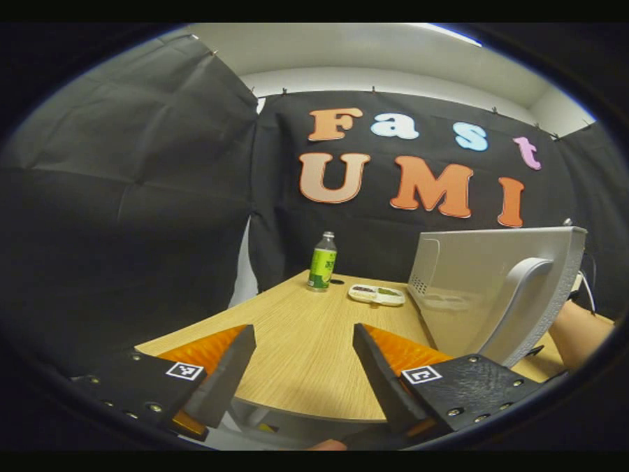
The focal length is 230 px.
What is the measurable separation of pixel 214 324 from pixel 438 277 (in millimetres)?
440

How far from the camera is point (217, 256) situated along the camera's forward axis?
3.014ft

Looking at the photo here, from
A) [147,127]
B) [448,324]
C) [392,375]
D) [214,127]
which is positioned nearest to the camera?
[392,375]

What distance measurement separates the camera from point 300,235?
3.391 feet

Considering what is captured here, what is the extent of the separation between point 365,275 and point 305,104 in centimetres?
106.7

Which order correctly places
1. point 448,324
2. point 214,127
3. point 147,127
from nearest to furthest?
1. point 448,324
2. point 147,127
3. point 214,127

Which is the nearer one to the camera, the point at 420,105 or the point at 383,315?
the point at 383,315

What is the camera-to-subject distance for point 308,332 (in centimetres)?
34.4

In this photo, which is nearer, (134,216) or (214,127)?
(134,216)

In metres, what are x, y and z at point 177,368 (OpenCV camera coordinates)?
(-0.057, 0.063, 0.065)

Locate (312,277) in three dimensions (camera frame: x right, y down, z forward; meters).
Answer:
(-0.004, 0.131, 0.605)

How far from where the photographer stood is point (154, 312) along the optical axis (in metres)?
0.597

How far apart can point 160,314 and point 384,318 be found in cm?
74.0

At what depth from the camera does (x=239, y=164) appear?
0.980 meters

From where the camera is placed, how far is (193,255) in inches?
30.33

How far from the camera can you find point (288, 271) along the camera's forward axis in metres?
1.111

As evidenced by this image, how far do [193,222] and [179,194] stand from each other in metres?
0.137

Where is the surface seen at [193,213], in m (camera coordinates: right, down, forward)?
(-0.444, -0.097, 0.733)

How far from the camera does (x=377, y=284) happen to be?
79.4cm

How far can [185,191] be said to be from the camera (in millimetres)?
684

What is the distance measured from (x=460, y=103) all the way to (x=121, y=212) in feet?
4.994

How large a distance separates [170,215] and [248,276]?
1.962 ft

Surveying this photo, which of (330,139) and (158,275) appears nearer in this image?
(158,275)
